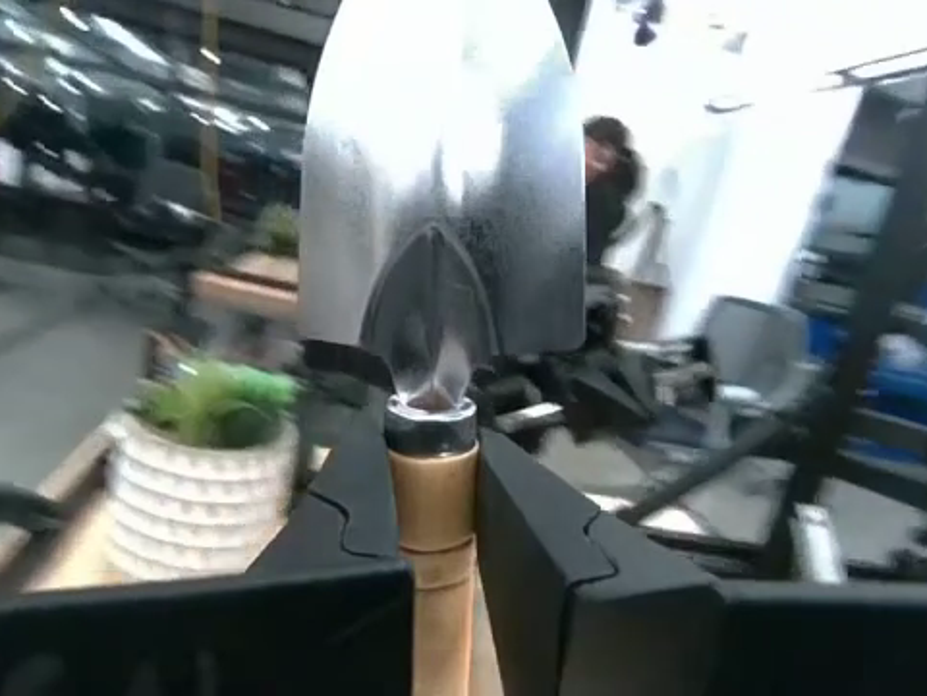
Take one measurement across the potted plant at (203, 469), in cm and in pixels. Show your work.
Real span: about 13.1 cm
Edge pixels: (112, 468), (291, 471)
Span in the image = sqrt((291 - 112)^2 + (471 - 468)^2) = 179 px
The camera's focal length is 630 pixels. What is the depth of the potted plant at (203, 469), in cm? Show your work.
Depth = focal length * real span / span in the image = 630 * 13.1 / 179 = 46.1 cm
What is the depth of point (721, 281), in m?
4.80
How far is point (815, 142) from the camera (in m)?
4.34
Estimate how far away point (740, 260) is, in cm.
471.1
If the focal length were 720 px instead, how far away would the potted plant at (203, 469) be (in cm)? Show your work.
Depth = focal length * real span / span in the image = 720 * 13.1 / 179 = 52.7 cm
